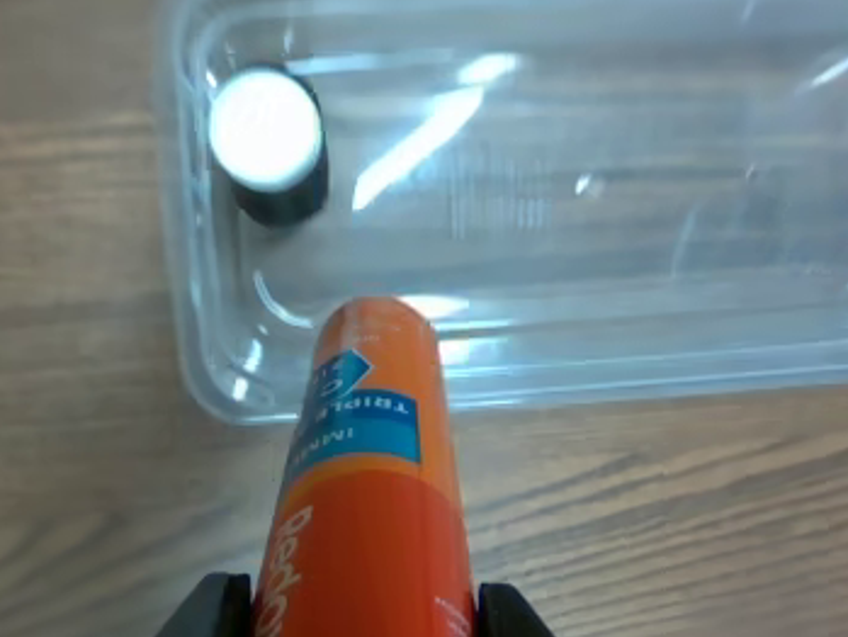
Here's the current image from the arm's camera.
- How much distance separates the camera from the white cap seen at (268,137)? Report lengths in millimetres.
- Around 208mm.
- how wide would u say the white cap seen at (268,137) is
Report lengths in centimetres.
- Around 2.9cm, I'd say.
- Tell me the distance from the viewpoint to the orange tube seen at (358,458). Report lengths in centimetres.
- 10.7cm.
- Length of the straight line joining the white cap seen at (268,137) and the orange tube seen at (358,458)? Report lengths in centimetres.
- 12.5cm or so.
